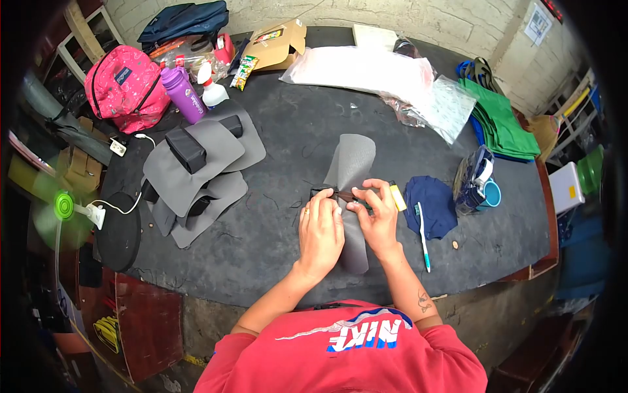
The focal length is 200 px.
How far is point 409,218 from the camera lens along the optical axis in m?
0.471

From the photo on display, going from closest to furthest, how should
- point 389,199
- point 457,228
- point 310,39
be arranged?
point 389,199
point 457,228
point 310,39

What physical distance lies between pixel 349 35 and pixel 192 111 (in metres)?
0.864

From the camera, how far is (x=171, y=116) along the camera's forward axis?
0.609 meters

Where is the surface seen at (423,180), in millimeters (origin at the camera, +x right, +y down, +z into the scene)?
(315, -42, 496)

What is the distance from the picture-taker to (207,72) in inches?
17.52

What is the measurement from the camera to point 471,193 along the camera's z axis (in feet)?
1.263

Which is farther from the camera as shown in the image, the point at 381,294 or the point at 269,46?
the point at 269,46

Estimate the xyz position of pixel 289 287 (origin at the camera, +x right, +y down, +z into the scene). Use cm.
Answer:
(-3.3, 15.0, 30.5)

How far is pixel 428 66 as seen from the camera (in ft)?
1.509

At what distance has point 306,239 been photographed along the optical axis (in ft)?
0.999

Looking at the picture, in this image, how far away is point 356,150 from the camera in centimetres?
33.5

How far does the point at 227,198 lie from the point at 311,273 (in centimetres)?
31.4

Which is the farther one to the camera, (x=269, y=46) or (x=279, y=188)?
(x=269, y=46)

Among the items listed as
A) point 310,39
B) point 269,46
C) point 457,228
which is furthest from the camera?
point 310,39

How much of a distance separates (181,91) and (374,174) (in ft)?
2.014

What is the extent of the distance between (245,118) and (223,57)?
370mm

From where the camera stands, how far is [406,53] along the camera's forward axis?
0.571 m

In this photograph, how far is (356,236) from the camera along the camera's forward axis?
13.52 inches

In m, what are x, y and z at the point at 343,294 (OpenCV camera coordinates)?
(0.078, 0.229, 0.424)

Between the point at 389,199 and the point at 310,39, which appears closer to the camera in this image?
the point at 389,199

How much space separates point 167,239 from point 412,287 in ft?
2.046

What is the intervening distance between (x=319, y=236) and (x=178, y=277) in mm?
434
